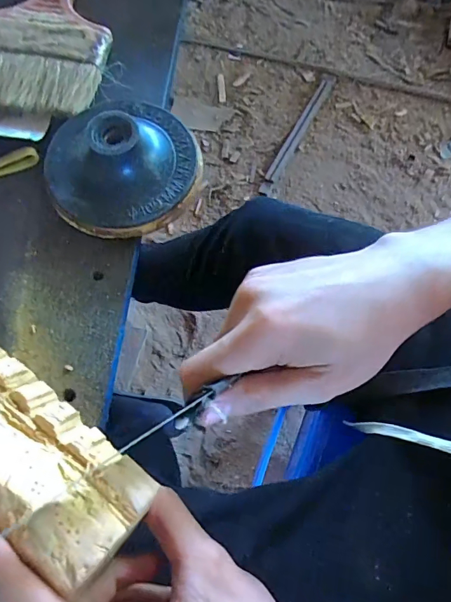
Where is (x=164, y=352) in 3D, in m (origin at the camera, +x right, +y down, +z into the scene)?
(-0.144, 0.128, 1.008)

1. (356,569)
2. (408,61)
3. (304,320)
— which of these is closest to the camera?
(304,320)

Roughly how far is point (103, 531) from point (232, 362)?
90mm

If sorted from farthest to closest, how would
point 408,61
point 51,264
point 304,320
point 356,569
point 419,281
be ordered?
1. point 408,61
2. point 356,569
3. point 51,264
4. point 419,281
5. point 304,320

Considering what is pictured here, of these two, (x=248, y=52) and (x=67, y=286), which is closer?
(x=67, y=286)

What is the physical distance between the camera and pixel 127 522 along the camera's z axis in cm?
15.5

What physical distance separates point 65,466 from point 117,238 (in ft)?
0.439

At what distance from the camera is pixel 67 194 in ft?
0.836

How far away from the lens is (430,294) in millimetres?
231

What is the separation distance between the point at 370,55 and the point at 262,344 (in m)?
1.477

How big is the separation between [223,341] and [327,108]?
1270mm

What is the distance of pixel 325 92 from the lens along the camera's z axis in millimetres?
1331

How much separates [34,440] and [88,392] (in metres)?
0.051

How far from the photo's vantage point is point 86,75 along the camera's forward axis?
288mm

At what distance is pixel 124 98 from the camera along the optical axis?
0.289 m

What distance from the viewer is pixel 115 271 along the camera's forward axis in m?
0.247

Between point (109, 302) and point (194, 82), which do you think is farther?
point (194, 82)

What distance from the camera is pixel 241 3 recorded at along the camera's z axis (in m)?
1.477

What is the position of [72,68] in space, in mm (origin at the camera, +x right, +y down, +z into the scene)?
(-95, -141, 290)

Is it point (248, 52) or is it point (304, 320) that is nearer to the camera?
point (304, 320)

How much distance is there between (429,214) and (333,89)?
474mm

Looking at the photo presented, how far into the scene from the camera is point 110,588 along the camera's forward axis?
17.0 cm

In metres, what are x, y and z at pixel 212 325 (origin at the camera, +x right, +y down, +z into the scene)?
(-0.032, 0.066, 1.026)
